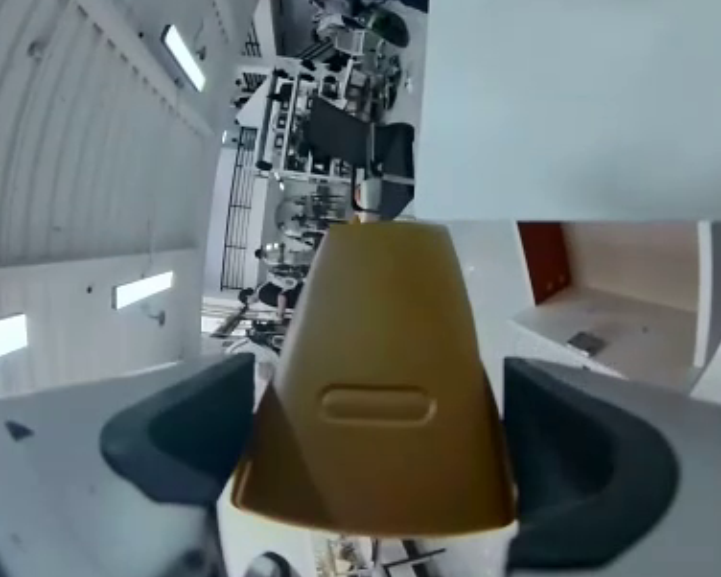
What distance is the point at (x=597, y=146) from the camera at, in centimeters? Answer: 13.3
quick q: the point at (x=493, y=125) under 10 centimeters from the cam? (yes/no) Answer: No.
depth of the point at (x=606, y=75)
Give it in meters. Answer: 0.112
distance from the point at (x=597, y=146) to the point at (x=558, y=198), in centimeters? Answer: 4.5
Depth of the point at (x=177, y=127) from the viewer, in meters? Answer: 3.162
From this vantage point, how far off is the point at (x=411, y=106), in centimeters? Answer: 259.7
